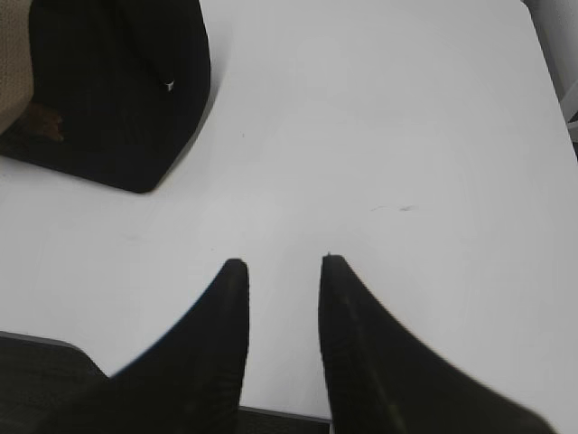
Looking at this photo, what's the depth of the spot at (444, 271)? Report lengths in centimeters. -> 37.5 centimeters
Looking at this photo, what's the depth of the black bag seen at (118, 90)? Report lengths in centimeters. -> 33.6 centimeters
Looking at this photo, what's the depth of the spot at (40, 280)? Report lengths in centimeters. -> 35.5 centimeters
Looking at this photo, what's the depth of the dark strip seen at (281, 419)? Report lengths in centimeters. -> 31.3 centimeters
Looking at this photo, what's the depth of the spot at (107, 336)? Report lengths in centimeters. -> 33.6 centimeters
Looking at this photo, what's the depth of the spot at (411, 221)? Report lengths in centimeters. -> 39.9 centimeters
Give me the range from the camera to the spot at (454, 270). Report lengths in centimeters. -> 37.6 centimeters
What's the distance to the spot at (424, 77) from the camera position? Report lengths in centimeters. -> 49.4 centimeters
